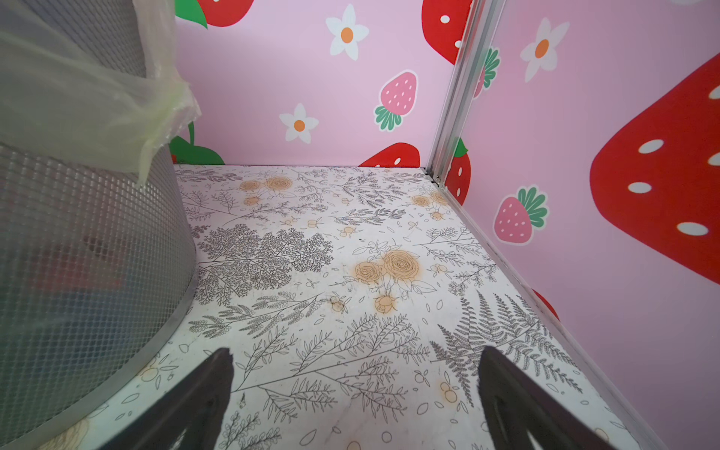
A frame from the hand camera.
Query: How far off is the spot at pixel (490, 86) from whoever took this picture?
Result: ~39.6 cm
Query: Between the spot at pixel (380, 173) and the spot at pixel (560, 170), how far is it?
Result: ~25.1 cm
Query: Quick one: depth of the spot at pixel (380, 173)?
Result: ~45.1 cm
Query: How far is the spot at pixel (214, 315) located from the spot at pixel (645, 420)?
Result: ~35.5 cm
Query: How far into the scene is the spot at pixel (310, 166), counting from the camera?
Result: ~48.3 cm
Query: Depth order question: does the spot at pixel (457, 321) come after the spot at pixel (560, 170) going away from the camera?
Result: No
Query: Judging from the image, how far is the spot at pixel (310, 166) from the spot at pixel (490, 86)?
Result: ~32.7 cm
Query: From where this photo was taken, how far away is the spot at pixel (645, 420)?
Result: ~19.7 cm
